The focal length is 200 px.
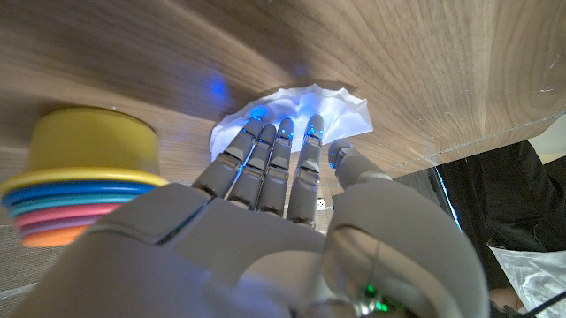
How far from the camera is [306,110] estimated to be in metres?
0.13

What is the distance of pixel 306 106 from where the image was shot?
130 mm

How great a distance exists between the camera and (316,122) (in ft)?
0.43
